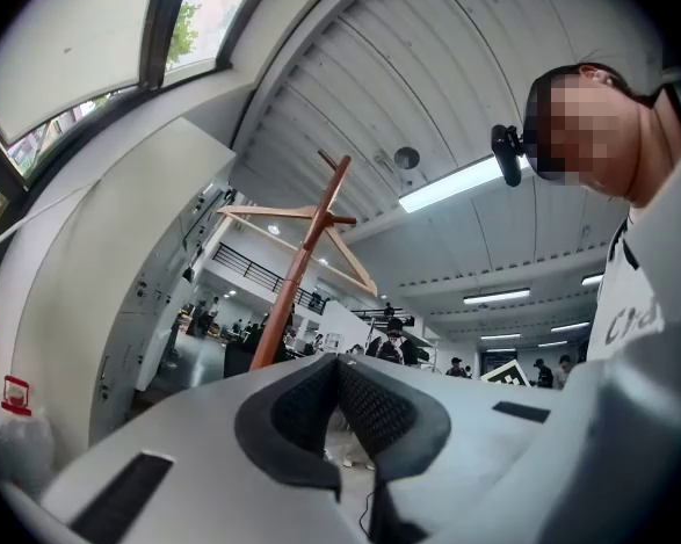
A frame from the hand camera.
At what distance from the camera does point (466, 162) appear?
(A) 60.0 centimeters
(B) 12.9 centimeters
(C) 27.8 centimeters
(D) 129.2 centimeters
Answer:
(D)
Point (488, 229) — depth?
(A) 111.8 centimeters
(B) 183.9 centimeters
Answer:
(B)
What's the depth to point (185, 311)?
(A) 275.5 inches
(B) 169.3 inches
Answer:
(B)
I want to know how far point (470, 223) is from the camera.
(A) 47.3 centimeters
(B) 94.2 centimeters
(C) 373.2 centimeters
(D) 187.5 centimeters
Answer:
(D)
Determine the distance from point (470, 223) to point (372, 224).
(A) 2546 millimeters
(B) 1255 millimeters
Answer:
(B)
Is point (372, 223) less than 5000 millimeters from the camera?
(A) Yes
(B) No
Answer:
(A)
